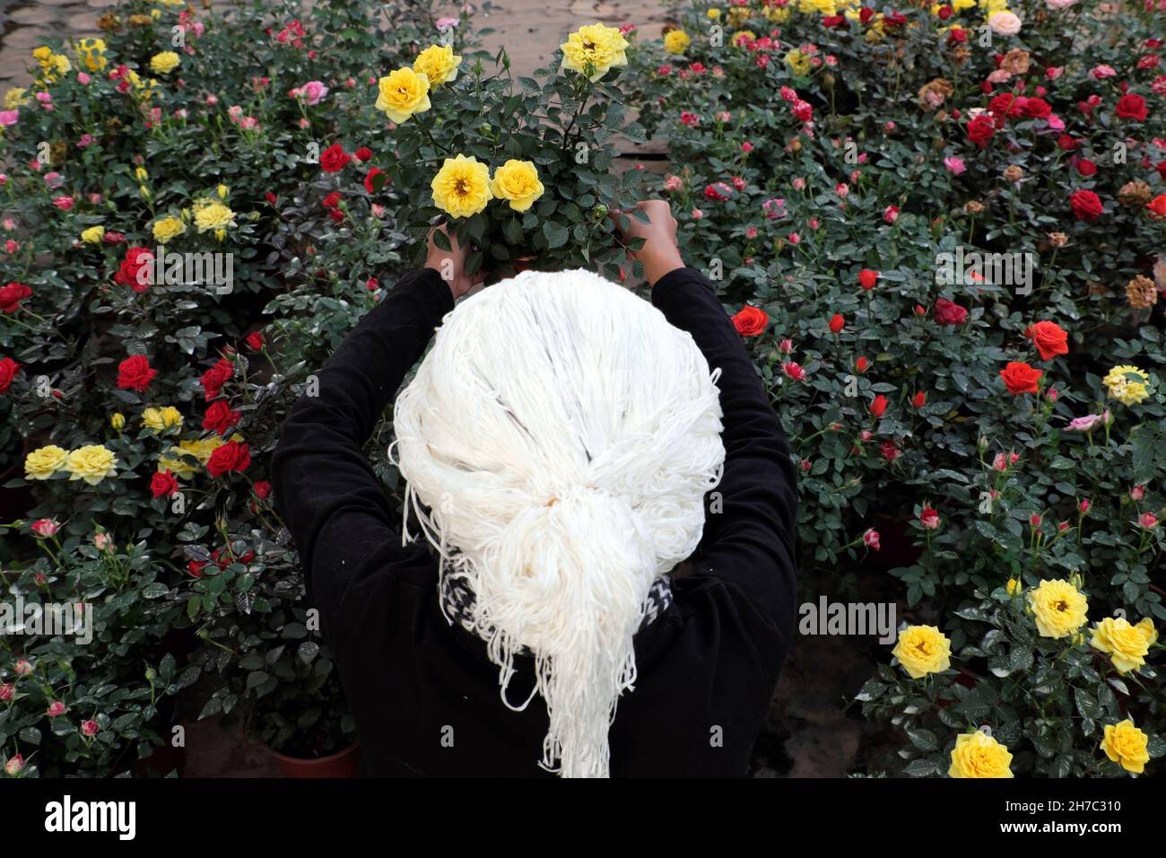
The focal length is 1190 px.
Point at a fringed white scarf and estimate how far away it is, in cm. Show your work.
Pixel: (561, 481)
Opposite edges: (551, 275), (571, 775)
Span in pixels = √((571 - 551)² + (775 - 275)²) = 500 px
Physical span ≈ 47.8 cm
Distance from the camera = focal length × physical span / span in pixels = 1190 × 47.8 / 500 = 113.8 cm
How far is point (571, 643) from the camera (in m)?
1.088
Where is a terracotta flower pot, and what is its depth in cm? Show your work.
Pixel: (321, 764)
Opposite edges: (279, 766), (360, 761)
Span in pixels = √((360 - 279)² + (766 - 761)²) = 81 px
Physical span ≈ 12.8 cm
Distance from the camera = focal length × physical span / span in pixels = 1190 × 12.8 / 81 = 188.0 cm
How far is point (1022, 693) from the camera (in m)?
1.710
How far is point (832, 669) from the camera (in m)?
2.185
